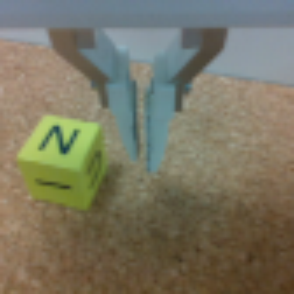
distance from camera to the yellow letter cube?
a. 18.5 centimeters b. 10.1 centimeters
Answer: a. 18.5 centimeters
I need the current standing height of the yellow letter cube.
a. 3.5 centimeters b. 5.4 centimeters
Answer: a. 3.5 centimeters
